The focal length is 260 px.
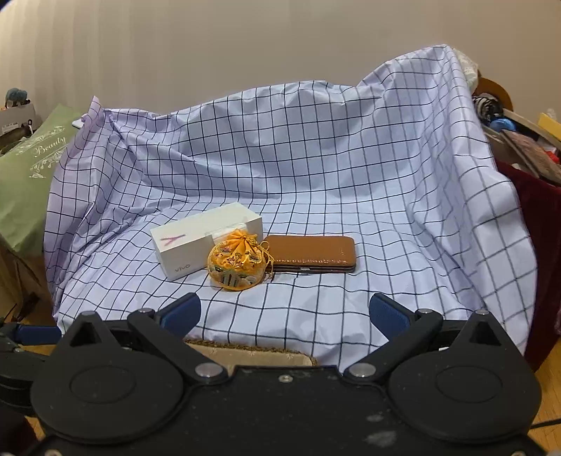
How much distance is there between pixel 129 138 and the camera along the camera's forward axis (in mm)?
570

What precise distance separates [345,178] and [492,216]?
0.363 m

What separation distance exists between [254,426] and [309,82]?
2.121 ft

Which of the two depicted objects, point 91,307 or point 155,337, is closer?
point 155,337

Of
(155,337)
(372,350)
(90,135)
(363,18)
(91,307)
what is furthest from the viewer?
(90,135)

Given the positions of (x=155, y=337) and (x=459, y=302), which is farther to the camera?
(x=459, y=302)

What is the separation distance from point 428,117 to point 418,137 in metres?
0.056

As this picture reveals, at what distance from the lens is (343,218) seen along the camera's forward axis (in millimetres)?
531

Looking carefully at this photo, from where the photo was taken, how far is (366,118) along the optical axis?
529 millimetres

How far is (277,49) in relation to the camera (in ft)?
1.710

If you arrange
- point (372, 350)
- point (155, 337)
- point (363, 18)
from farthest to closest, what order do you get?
point (363, 18) → point (372, 350) → point (155, 337)

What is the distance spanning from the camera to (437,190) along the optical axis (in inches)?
16.89

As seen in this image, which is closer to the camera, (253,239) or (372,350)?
(372,350)

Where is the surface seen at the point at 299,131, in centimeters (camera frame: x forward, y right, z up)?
(56.8, 2.6, 22.7)

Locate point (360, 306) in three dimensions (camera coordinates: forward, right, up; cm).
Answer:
(31.3, 9.0, -9.4)

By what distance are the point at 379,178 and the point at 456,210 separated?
0.234 m

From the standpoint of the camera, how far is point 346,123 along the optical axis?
548 mm

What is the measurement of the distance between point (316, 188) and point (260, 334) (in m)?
0.395

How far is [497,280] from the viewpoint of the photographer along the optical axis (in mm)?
232

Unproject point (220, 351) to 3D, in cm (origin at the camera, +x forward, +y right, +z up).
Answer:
(29.3, -8.4, -14.9)

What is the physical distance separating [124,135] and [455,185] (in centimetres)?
74.9

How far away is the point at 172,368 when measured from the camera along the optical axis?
0.175 ft

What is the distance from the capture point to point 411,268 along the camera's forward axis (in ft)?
1.174
